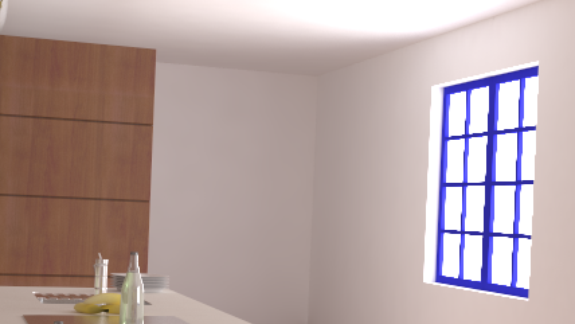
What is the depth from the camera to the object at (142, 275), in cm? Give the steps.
Opposite edges: (110, 277), (168, 276)
Actual size across the view ≈ 25.4 cm
Size in pixels = √((168 - 110)² + (277 - 276)²) = 58 px
Focal length ≈ 1190 px
Depth = focal length × actual size / size in pixels = 1190 × 25.4 / 58 = 521.1 cm
